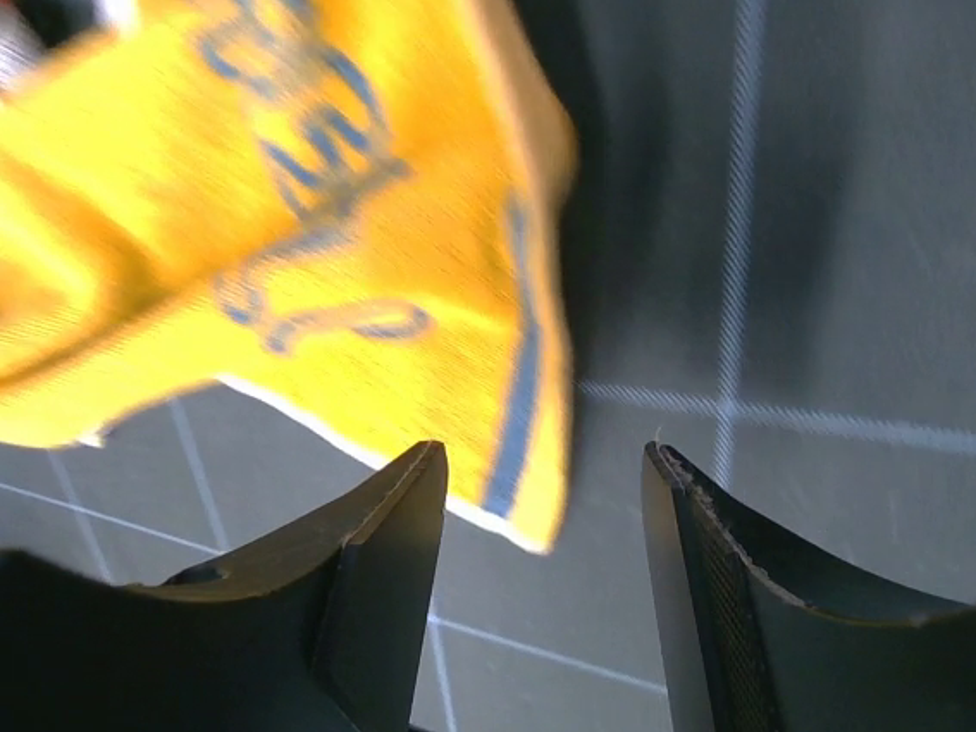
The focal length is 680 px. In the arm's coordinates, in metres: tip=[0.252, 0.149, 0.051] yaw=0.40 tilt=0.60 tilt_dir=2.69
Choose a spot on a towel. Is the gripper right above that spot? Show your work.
Towel: pixel (281, 188)
Spot straight below the gripper: (604, 389)
Error right in the image ~ -0.090 m
Error up in the image ~ 0.049 m
Image right, in the arm's axes = (cos(yaw), sin(yaw)) = (cos(0.40), sin(0.40)) = (0.921, 0.389)
Image up, in the arm's axes = (-sin(yaw), cos(yaw)) = (-0.389, 0.921)
Move = error right * image right + error up * image up = -0.090 * (0.921, 0.389) + 0.049 * (-0.389, 0.921) = (-0.102, 0.010) m
New position = tip + move = (0.252, 0.149) + (-0.102, 0.010) = (0.150, 0.159) m
Length of the move = sqrt((-0.102)**2 + 0.010**2) = 0.102 m
Lined up (within 0.02 m)? 0.102 >= 0.02, so no
